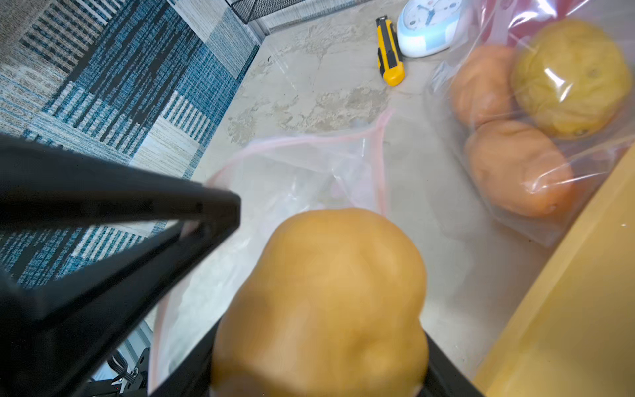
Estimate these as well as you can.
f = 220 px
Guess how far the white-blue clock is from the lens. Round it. 32 cm
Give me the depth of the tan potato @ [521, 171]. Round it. 17 cm
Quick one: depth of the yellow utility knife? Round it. 35 cm
